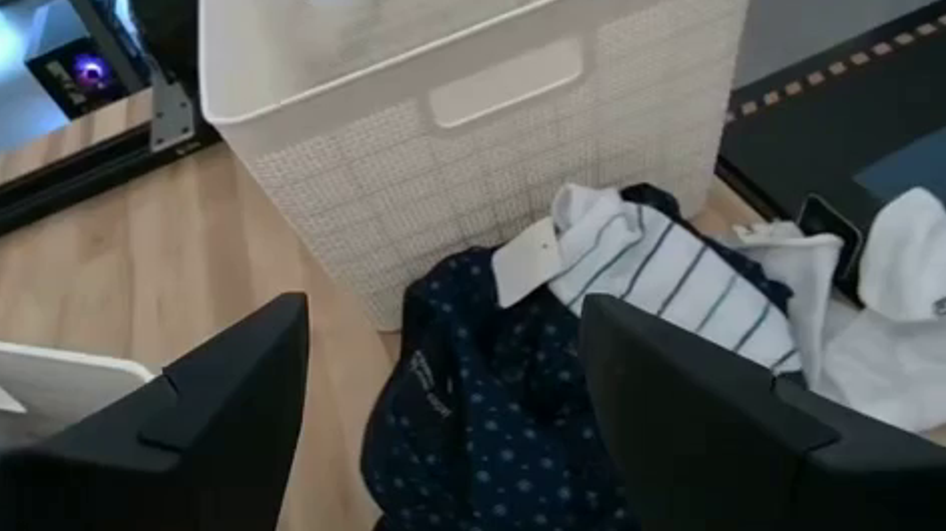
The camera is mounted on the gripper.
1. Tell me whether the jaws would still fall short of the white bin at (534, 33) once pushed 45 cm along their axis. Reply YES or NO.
NO
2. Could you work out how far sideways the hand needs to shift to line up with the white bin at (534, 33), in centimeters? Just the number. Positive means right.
6.1
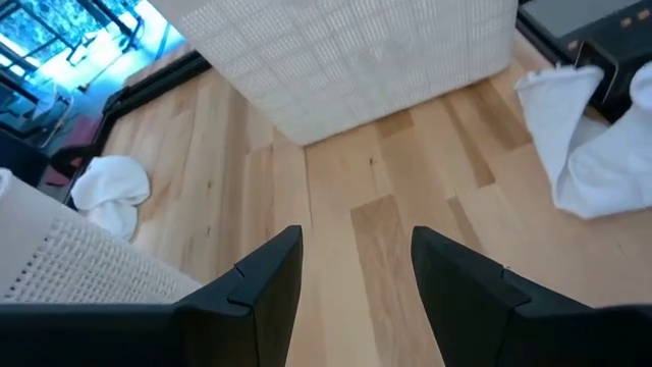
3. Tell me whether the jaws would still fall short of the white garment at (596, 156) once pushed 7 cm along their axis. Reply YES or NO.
YES
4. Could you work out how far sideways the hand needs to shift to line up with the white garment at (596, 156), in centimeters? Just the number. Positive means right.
18.6
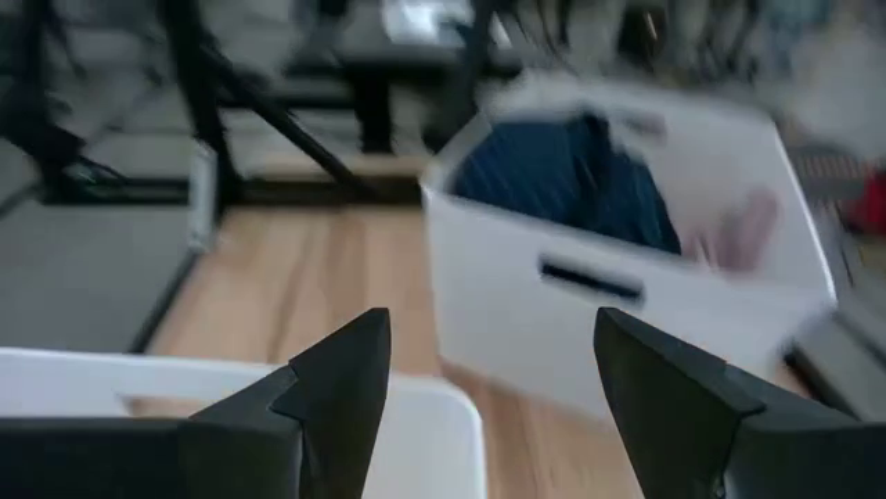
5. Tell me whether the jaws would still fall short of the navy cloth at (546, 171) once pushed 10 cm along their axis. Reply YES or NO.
YES
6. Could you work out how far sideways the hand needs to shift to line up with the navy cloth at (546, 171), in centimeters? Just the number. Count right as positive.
7.4
